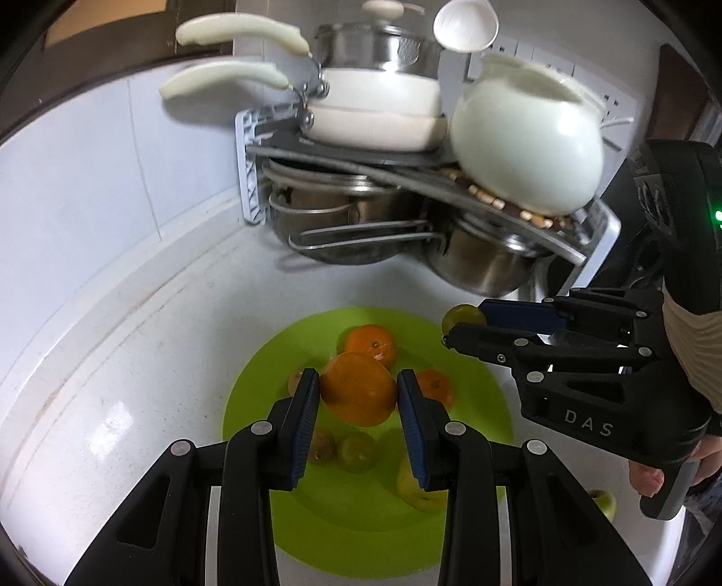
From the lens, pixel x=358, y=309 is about 25.2 centimetres away.
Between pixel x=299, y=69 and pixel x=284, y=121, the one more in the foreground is pixel x=299, y=69.
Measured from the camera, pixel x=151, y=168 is 20.6 centimetres away.
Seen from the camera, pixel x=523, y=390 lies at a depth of 8.2 centimetres.
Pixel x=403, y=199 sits 27.9 centimetres from the camera.
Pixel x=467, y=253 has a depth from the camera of 28.2 centimetres.
